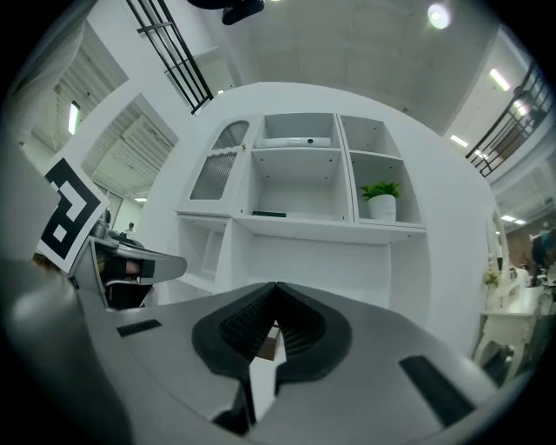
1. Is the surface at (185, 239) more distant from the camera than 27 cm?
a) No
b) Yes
b) Yes
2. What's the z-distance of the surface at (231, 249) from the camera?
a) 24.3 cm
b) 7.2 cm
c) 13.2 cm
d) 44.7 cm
d) 44.7 cm
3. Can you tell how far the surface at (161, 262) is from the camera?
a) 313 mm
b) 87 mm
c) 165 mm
b) 87 mm
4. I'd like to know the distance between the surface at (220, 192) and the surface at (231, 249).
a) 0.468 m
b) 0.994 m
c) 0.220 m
c) 0.220 m
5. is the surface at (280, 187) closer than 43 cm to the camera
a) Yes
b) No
b) No
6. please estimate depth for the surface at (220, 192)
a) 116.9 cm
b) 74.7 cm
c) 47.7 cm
c) 47.7 cm
